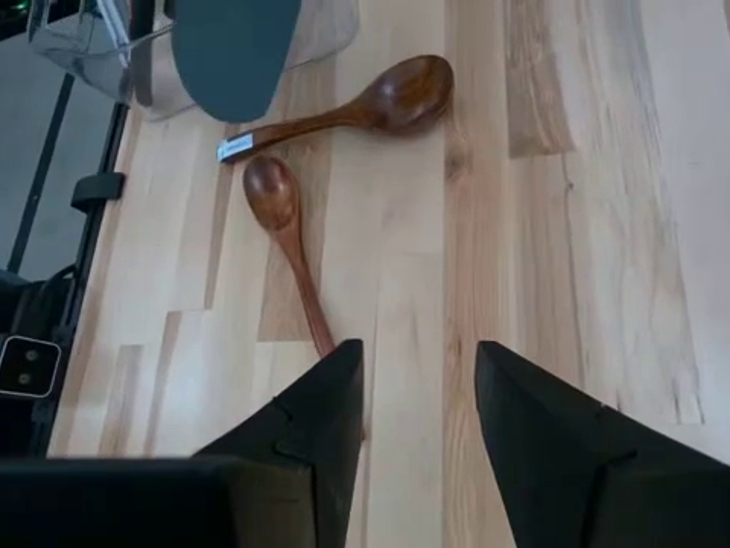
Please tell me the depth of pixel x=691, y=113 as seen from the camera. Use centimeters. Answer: 28.7 cm.
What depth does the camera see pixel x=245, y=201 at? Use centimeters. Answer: 39.7 cm.
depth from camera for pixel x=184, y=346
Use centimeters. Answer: 37.4 cm.
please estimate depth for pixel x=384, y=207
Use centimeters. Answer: 34.7 cm.
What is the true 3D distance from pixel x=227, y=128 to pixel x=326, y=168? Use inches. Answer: 4.5 in.
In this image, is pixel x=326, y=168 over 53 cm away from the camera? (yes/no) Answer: No.
